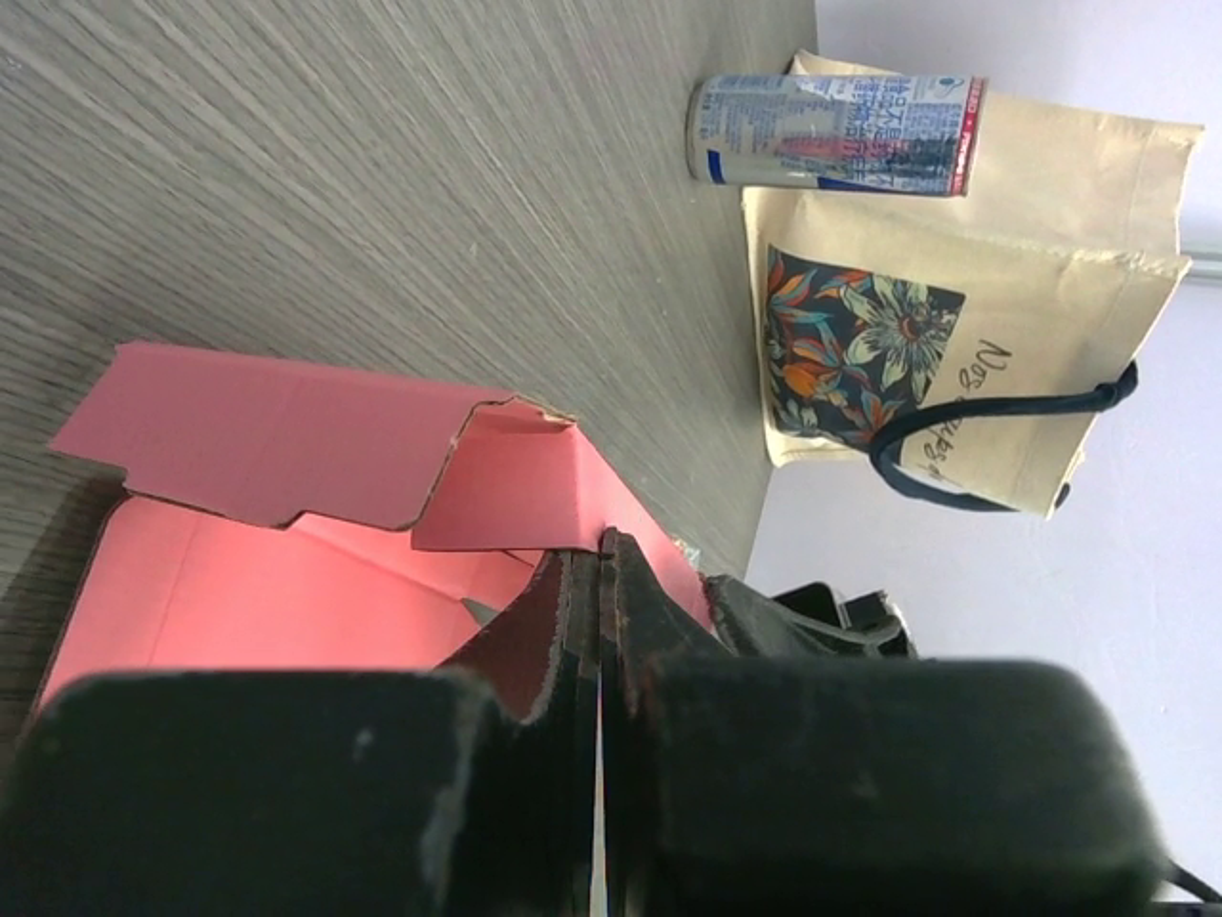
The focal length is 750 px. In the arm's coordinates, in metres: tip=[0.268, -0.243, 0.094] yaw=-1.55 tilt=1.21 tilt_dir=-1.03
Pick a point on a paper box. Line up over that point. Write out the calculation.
Paper box: at (340, 577)
Spot straight below the gripper: (285, 487)
Error right in the picture ≈ 0.008 m
Error up in the picture ≈ -0.028 m
Picture right, in the arm's axes = (cos(yaw), sin(yaw)) = (cos(-1.55), sin(-1.55)) = (0.021, -1.000)
Picture up, in the arm's axes = (-sin(yaw), cos(yaw)) = (1.000, 0.021)
Move = error right × picture right + error up × picture up = 0.008 × (0.021, -1.000) + (-0.028) × (1.000, 0.021) = (-0.028, -0.009) m
Goal = tip + move = (0.268, -0.243) + (-0.028, -0.009) = (0.240, -0.252) m
Distance to move = √((-0.028)² + (-0.009)²) = 0.029 m
Lined up before the move (within 0.02 m)? 0.029 ≥ 0.02, so no
